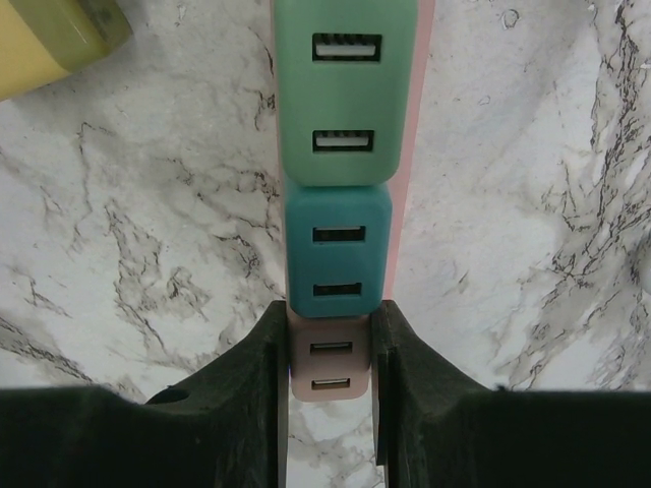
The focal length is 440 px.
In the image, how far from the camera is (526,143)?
0.174 metres

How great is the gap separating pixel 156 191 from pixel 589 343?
0.258m

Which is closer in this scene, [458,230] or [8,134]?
[8,134]

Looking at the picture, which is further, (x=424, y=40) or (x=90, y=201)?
(x=90, y=201)

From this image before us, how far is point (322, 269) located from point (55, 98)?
0.374 ft

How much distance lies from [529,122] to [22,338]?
0.829 feet

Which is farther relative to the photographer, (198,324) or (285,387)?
(198,324)

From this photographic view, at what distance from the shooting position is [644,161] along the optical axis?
18.2cm

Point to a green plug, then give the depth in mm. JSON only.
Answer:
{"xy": [345, 92], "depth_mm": 83}

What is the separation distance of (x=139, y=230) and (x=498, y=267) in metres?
0.168

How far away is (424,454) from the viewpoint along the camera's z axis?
5.6 centimetres

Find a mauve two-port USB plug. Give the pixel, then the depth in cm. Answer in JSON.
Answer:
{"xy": [331, 358], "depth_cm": 13.2}

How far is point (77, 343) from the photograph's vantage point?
22.8 cm

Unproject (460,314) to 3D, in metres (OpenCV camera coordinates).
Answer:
(0.074, 0.039, 0.236)

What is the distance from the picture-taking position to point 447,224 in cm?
19.7

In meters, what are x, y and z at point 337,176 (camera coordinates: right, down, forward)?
(0.003, -0.014, 0.094)

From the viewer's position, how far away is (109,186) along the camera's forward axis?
176 mm

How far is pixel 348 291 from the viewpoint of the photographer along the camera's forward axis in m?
0.118

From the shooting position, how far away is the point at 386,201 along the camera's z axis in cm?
10.2

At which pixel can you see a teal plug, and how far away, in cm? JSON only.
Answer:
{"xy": [338, 249], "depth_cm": 10.7}
